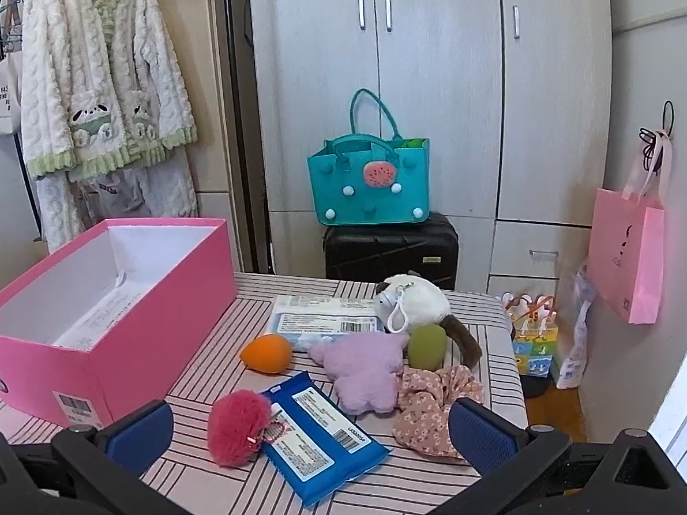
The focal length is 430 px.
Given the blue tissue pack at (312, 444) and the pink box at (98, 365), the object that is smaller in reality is the blue tissue pack.
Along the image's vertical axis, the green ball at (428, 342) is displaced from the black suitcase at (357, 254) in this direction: down.
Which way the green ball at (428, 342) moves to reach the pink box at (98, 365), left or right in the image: left.
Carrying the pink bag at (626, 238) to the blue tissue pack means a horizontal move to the left in the frame.
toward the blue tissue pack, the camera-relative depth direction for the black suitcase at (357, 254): closer
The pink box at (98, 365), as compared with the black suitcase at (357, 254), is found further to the left in the image.
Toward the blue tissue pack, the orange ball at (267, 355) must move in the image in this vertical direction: down.
